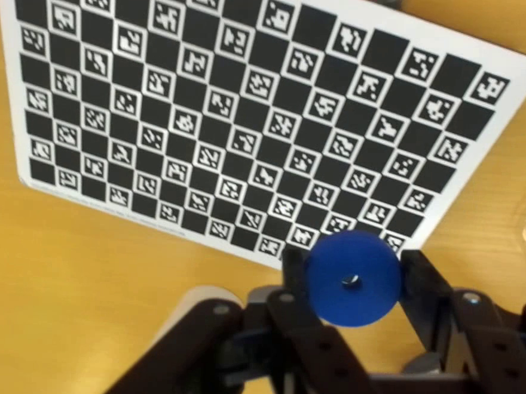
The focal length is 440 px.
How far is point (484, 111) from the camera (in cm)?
24.5
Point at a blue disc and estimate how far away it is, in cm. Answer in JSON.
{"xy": [352, 253], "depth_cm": 15.9}
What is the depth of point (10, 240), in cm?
38.5
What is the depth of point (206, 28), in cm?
24.4
